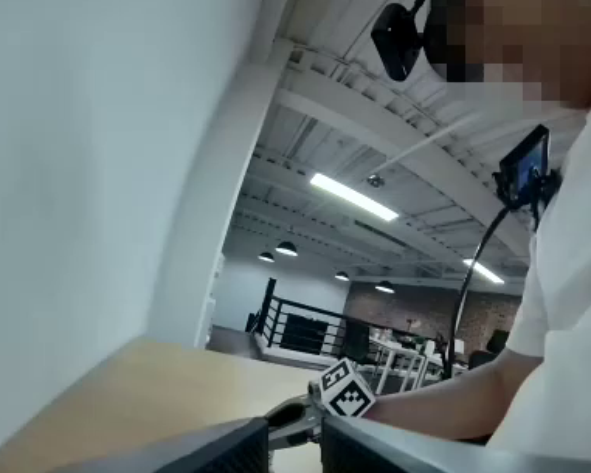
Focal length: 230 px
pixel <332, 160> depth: 300.0 cm
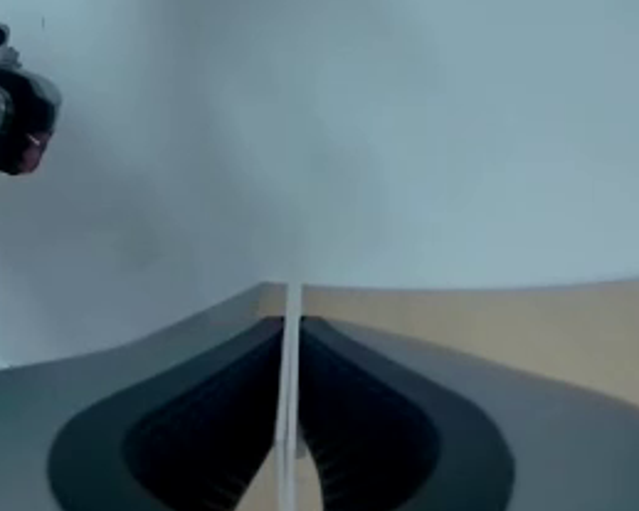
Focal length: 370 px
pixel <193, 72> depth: 43.2 cm
